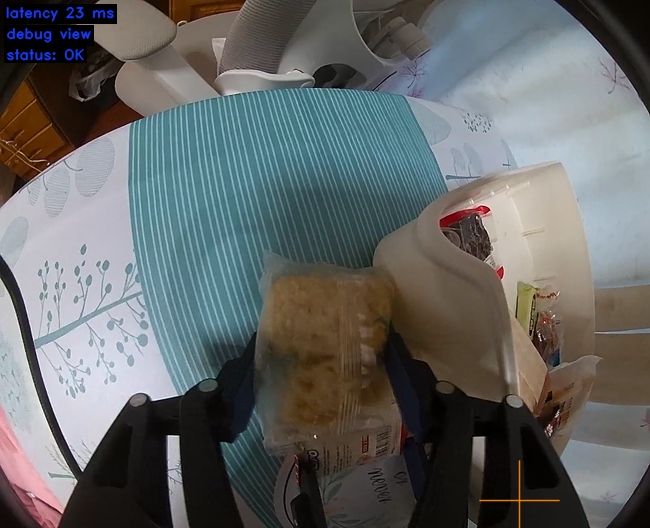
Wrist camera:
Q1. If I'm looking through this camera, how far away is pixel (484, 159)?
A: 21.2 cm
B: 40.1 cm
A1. A: 21.2 cm

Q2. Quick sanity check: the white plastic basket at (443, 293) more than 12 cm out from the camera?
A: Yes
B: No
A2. B: No

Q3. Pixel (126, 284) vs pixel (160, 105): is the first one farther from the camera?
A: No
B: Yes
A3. A: No

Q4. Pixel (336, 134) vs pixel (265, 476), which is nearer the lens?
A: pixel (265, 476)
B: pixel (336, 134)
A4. A: pixel (265, 476)

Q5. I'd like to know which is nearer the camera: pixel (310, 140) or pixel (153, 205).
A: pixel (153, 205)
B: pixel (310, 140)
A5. A: pixel (153, 205)

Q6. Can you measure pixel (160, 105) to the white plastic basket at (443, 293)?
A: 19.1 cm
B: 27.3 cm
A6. B: 27.3 cm

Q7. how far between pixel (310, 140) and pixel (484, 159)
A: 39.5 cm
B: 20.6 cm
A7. B: 20.6 cm

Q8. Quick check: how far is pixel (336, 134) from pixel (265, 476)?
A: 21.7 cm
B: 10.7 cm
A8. A: 21.7 cm

